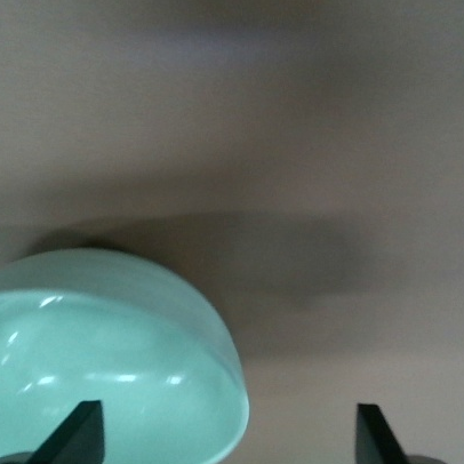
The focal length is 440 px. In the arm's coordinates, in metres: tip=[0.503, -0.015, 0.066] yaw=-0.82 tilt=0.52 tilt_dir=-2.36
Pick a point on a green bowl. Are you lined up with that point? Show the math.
Green bowl: at (66, 377)
Spot straight below the gripper: (235, 379)
Error right in the picture: about -0.093 m
Error up in the picture: about -0.047 m
Picture right, in the arm's axes = (cos(yaw), sin(yaw)) = (cos(-0.82), sin(-0.82)) = (0.682, -0.731)
Picture up, in the arm's axes = (-sin(yaw), cos(yaw)) = (0.731, 0.682)
Move = error right * picture right + error up * picture up = -0.093 * (0.682, -0.731) + (-0.047) * (0.731, 0.682) = (-0.098, 0.036) m
Target = tip + move = (0.503, -0.015) + (-0.098, 0.036) = (0.405, 0.021) m
Distance to move = sqrt((-0.098)^2 + 0.036^2) = 0.104 m
Lined up (within 0.02 m)? 0.104 >= 0.02, so no
